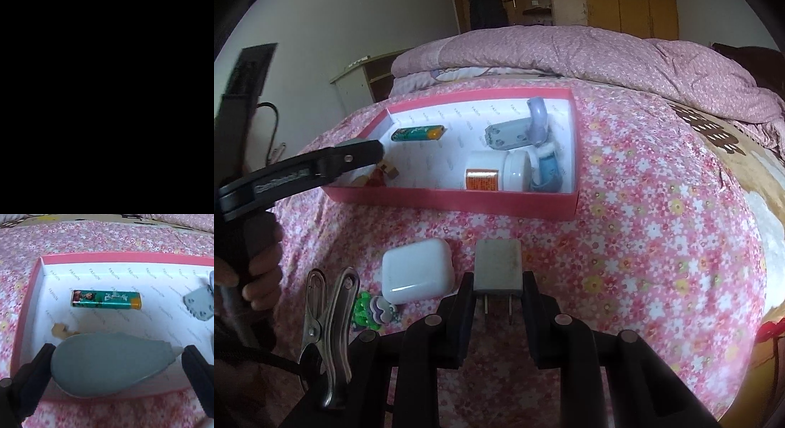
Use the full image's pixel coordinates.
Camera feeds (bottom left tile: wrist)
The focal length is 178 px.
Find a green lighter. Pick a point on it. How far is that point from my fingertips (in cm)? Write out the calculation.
Where the fingertips would meet: at (118, 343), depth ≈ 13.1 cm
Green lighter: at (106, 299), depth ≈ 20.1 cm
Forward = object depth - fingertip depth = 20.1 - 13.1 = 7.0 cm
Right of the fingertips ≈ -1.3 cm
Down from the fingertips ≈ -3.3 cm
Total distance = √(forward² + right² + down²) = √(7.0² + (-1.3)² + (-3.3)²) = 7.8 cm
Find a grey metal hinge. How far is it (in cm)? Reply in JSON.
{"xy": [201, 304], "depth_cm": 21.9}
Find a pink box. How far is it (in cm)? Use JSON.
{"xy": [29, 302], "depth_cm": 17.5}
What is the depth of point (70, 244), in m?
0.34
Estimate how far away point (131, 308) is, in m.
0.21
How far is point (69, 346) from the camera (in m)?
0.10
